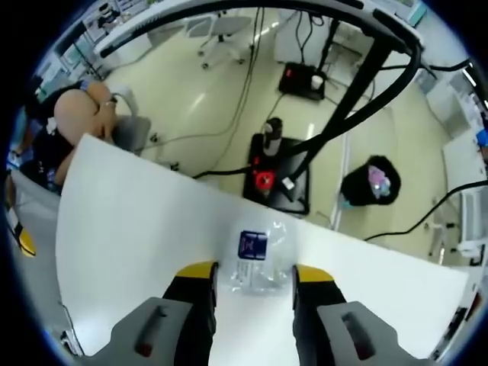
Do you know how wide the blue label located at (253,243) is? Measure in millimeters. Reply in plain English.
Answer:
The physical width of the blue label located at (253,243) comes out to 19 mm.
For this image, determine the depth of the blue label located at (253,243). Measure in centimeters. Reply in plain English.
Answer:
The estimated depth of the blue label located at (253,243) from the camera is 11.3 cm.
